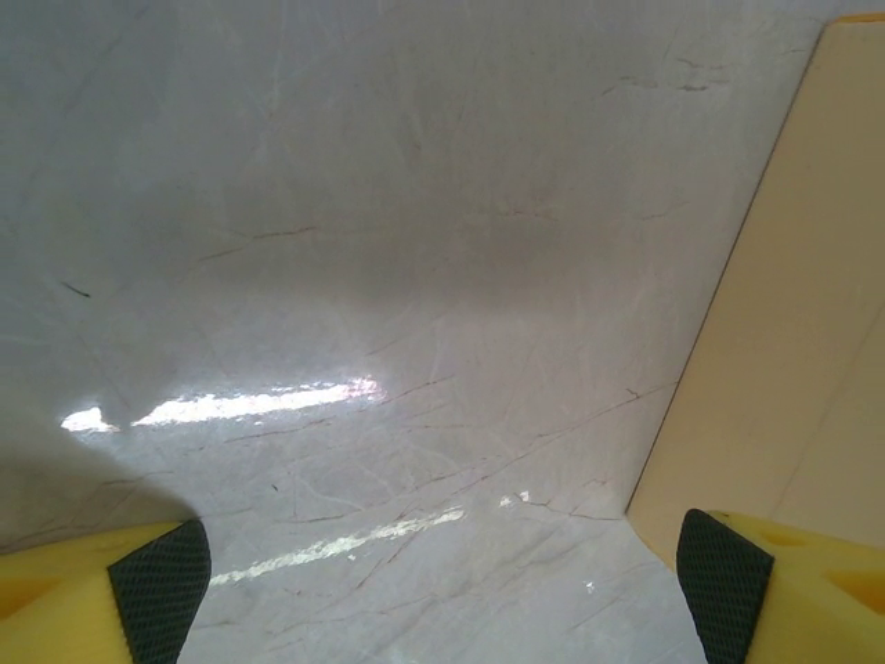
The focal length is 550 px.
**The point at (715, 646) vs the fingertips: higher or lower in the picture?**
In the picture, the point at (715, 646) appears lower than the fingertips.

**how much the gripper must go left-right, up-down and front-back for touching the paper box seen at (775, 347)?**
The paper box seen at (775, 347) is 3 inches to the right, 0 inches up and 2 inches forward.

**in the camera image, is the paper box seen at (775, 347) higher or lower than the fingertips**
In the camera image, the paper box seen at (775, 347) appears higher than the fingertips.

